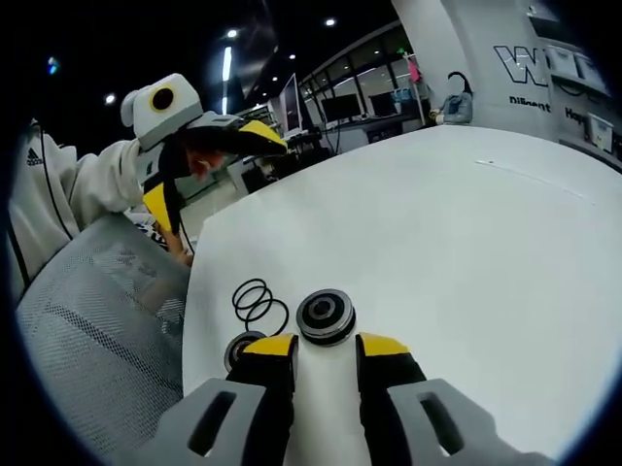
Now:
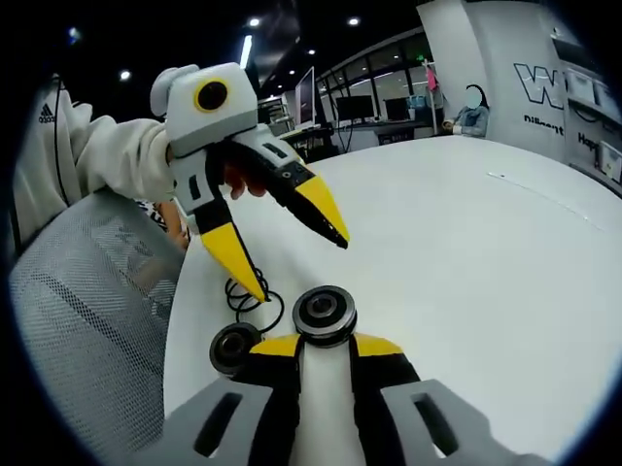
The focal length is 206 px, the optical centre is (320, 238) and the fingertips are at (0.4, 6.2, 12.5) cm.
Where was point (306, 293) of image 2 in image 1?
[307, 298]
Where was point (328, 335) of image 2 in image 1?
[329, 335]
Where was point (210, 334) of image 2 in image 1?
[222, 345]
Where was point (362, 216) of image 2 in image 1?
[355, 218]
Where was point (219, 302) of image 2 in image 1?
[227, 314]
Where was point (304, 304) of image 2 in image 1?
[306, 308]
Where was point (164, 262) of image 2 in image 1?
[170, 282]
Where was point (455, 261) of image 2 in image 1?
[447, 253]
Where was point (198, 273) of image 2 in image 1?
[205, 287]
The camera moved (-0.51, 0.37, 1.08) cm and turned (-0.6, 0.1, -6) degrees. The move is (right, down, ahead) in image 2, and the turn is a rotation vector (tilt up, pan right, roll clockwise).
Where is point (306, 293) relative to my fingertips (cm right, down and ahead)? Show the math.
Match in image 1: (307, 298)
Lens distortion: small
Corrected for the turn = (307, 298) rotated by (0.6, -0.1, 6) degrees = (301, 294)
Disparity in x = 301 − 306 = -5 px, too small to triangulate
Depth by eye ≈ 13.9 cm
Right of the camera = (x − centre x) × depth ÷ focal length = (306 − 320) × 13.9 ÷ 206 = -0.9 cm
Down from the camera = (y − centre y) × depth ÷ focal length = (293 − 238) × 13.9 ÷ 206 = 3.7 cm
Offset = (right, down, depth) − fingertips = (-0.9, 3.7, 13.9) − (0.4, 6.2, 12.5) = (-1.3, -2.5, 1.4) cm
Between the fingers? no
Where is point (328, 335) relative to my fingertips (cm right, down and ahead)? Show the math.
Match in image 1: (329, 335)
Lens distortion: small
Corrected for the turn = (329, 335) rotated by (0.6, -0.1, 6) degrees = (319, 333)
Disparity in x = 319 − 328 = -9 px, too small to triangulate
Depth by eye ≈ 11.2 cm
Right of the camera ≈ 0.5 cm
Down from the camera ≈ 5.8 cm
Offset = (right, down, depth) − fingertips = (0.5, 5.8, 11.2) − (0.4, 6.2, 12.5) = (0.1, -0.4, -1.3) cm
Between the fingers? yes
